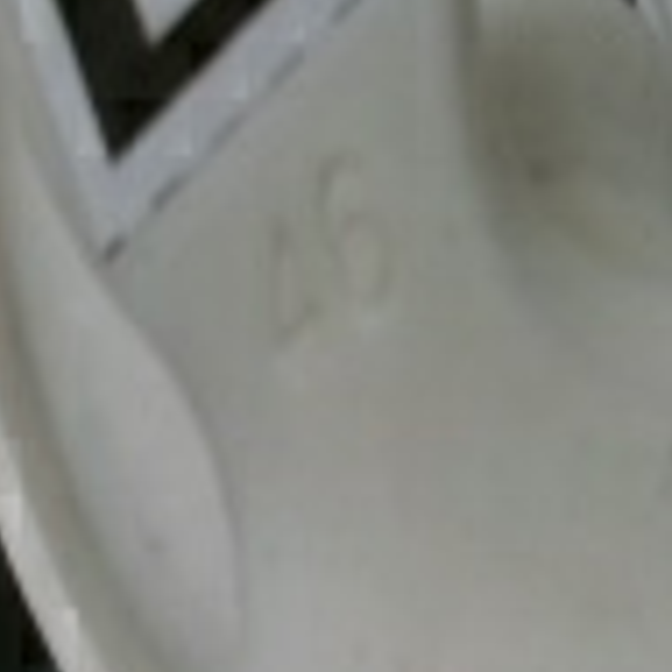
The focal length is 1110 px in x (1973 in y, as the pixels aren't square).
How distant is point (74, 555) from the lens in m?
0.207

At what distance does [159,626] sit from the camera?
21.2cm

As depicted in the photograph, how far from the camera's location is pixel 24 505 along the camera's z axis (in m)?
0.202

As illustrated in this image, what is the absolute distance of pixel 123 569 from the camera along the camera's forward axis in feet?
0.690

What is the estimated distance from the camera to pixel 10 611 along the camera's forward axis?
0.748ft

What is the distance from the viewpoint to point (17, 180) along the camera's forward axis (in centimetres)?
19.4

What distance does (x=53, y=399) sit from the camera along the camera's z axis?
0.668ft

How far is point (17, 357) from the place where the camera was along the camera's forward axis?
20.0cm

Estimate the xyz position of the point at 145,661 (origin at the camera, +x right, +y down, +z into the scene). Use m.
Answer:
(-0.035, 0.034, 0.212)

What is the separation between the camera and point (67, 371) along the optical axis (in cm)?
20.2

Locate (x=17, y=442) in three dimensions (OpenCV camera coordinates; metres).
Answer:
(-0.056, 0.010, 0.201)
